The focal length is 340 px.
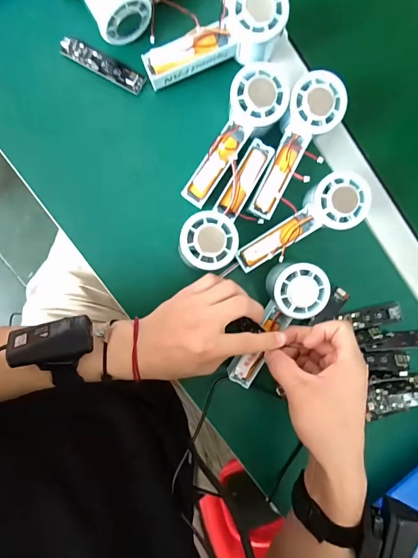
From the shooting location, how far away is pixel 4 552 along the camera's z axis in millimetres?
219

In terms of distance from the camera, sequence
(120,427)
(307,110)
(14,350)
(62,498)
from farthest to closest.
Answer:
(120,427) > (307,110) > (14,350) > (62,498)

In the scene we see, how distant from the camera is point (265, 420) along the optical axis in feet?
1.362

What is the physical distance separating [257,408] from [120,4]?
46.0 cm

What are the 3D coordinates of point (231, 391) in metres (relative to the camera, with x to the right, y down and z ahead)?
(0.027, 0.134, 0.400)

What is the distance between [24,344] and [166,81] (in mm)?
300

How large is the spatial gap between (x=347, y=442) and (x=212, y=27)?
412mm

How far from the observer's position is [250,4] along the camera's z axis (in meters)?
0.326

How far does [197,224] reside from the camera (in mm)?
336

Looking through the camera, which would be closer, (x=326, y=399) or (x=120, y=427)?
(x=326, y=399)

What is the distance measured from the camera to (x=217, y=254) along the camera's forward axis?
33.6cm

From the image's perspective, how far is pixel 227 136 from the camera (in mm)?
360

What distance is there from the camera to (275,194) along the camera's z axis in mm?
364

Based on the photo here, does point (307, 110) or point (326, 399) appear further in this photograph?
point (307, 110)

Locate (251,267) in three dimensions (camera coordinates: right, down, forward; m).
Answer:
(0.047, -0.012, 0.372)

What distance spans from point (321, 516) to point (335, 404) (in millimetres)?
103

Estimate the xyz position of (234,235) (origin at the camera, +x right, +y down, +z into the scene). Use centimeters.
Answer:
(2.6, -4.4, 33.9)

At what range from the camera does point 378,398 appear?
16.43 inches

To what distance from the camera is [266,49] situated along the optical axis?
1.196 ft

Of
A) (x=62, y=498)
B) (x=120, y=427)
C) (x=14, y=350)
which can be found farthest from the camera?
(x=120, y=427)

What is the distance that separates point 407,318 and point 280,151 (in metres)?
0.258

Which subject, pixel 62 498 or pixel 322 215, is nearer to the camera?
pixel 62 498

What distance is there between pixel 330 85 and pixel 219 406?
0.364 meters
